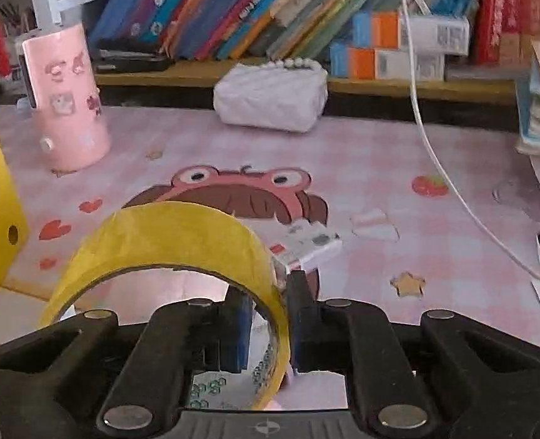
Question: At which pixel can you see a yellow tape roll, and how far away, in centimeters? (Use 'N/A' if it's out of view.)
Answer: (169, 249), 13 cm

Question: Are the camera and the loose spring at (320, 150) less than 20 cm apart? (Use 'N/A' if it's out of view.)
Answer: N/A

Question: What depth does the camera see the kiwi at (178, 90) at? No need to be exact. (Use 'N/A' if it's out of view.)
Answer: N/A

Question: Of the two, the spot at (499, 365) and the spot at (304, 83), which is closest to the camera?
Answer: the spot at (499, 365)

